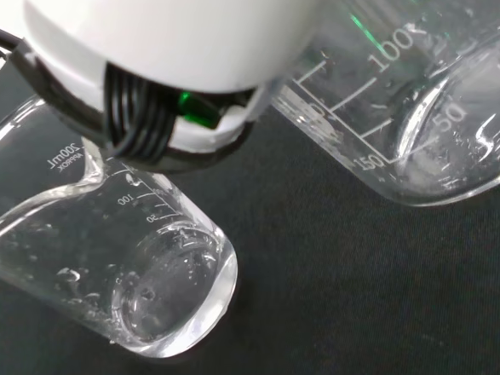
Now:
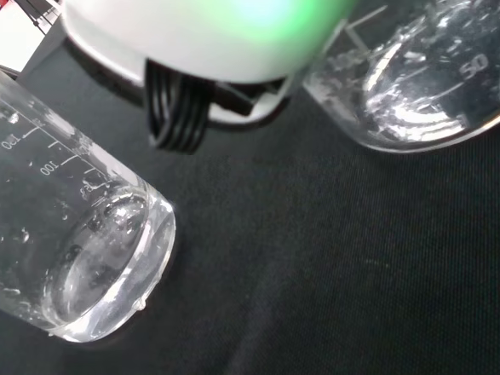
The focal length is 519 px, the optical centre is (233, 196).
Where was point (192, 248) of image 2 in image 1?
[255, 288]
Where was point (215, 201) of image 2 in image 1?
[275, 248]
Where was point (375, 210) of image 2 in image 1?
[430, 294]
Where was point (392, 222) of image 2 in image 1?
[446, 309]
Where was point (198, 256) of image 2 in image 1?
[262, 297]
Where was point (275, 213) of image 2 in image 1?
[337, 274]
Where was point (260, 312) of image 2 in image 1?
[328, 362]
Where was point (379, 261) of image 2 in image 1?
[435, 340]
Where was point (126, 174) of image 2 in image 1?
[202, 218]
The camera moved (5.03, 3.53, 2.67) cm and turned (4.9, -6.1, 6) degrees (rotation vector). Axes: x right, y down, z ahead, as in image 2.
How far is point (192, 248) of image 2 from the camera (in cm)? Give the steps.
Match in image 1: (255, 288)
Lens distortion: small
Without the rotation = (255, 288) rotated by (-4.9, 6.1, -6) degrees = (324, 330)
Parallax in x = 324 - 192 = 132 px
Pixels from centre = 324 - 233 = 91 px
Depth = (focal length × move right - pixels from centre × move ahead) / parallax = (519 × 5.03 - 91 × 2.67) / 132 = (2610.57 - 242.97) / 132 = 2367.6 / 132 = 17.9 cm
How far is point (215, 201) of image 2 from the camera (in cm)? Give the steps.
Match in image 1: (275, 248)
Lens distortion: small
Without the rotation = (275, 248) rotated by (-4.9, 6.1, -6) degrees = (340, 287)
Parallax in x = 340 - 215 = 125 px
Pixels from centre = 340 - 233 = 107 px
Depth = (focal length × move right - pixels from centre × move ahead) / parallax = (519 × 5.03 - 107 × 2.67) / 125 = (2610.57 - 285.69) / 125 = 2324.88 / 125 = 18.6 cm
